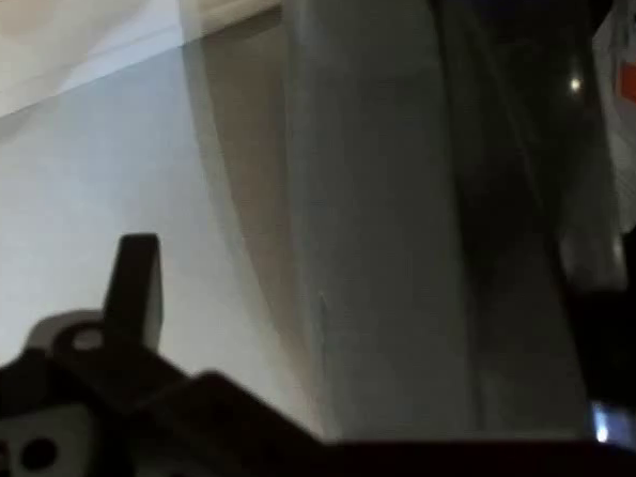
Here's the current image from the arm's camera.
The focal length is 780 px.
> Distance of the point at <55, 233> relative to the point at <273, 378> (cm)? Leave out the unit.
20.1
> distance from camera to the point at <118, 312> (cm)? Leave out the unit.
12.3
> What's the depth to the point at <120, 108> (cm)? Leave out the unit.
44.4
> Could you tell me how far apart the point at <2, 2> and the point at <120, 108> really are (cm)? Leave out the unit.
8.7
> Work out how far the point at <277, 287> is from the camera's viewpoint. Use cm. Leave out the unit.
55.1
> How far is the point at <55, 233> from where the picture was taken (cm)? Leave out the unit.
41.6
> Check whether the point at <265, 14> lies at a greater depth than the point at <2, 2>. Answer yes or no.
Yes
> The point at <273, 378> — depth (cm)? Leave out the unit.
55.2
